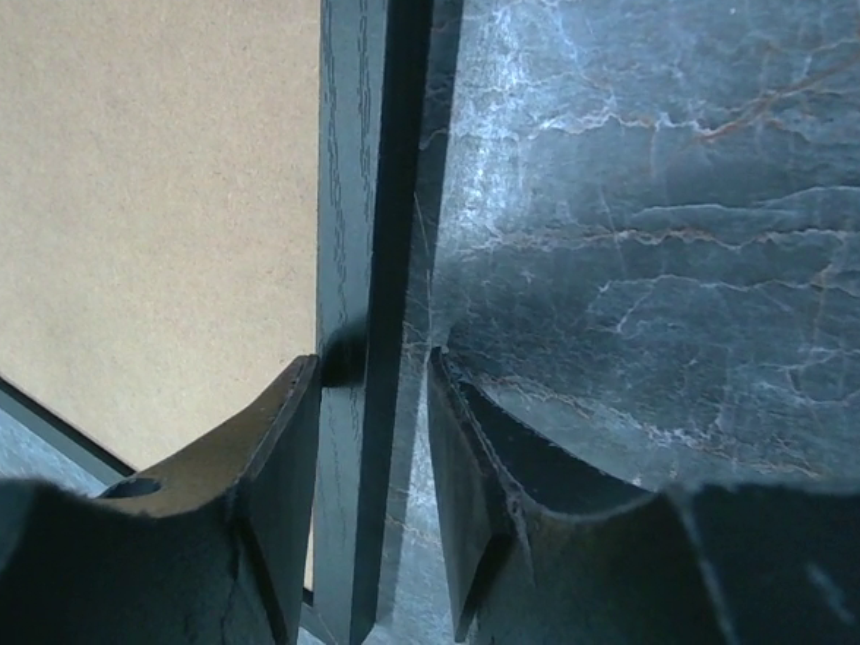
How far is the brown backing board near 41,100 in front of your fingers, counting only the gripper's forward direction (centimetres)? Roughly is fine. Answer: 8 cm
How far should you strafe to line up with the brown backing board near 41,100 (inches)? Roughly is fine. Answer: Left: 4 in
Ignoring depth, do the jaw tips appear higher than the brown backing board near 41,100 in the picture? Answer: No
